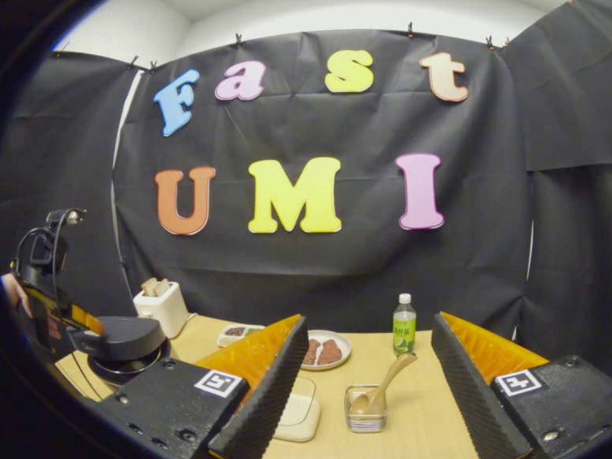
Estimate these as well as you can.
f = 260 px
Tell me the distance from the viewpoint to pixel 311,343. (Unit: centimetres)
71.7 cm
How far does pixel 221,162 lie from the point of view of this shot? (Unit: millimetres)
973 mm
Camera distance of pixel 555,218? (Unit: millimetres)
550 mm
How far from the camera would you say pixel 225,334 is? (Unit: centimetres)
78.2 cm
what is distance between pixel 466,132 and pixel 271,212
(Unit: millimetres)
829 mm
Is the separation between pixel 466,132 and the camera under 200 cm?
Yep
